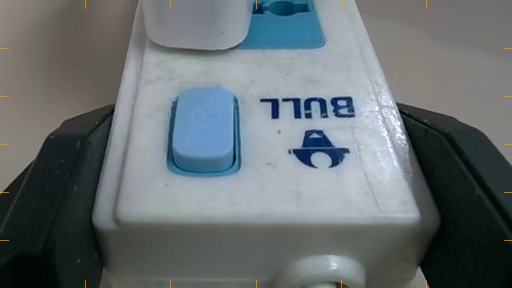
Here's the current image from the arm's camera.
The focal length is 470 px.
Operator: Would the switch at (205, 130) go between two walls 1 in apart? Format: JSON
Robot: {"estimate": true}
